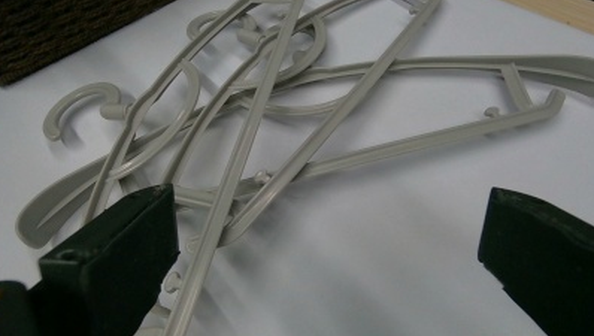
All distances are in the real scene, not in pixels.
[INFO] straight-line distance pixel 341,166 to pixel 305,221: 4.5 cm
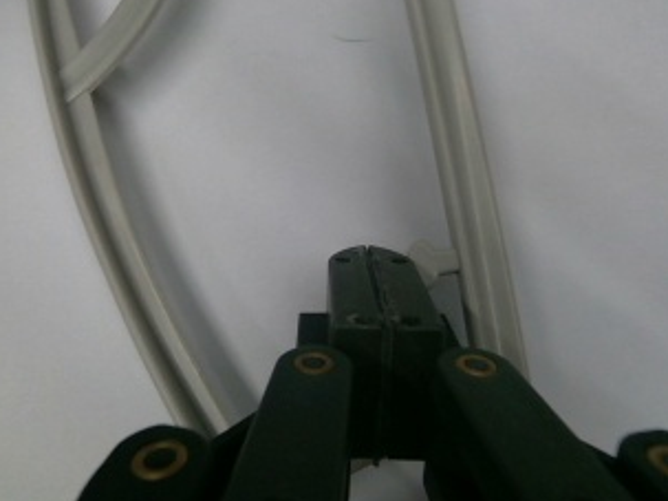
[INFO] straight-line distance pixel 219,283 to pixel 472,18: 9.7 cm
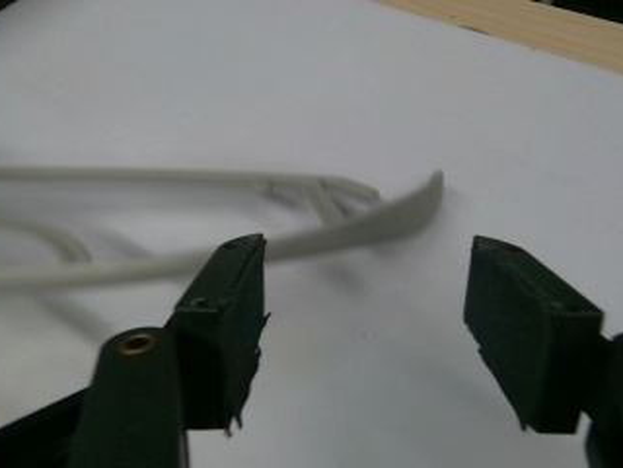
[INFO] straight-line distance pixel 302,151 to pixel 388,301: 10.7 cm
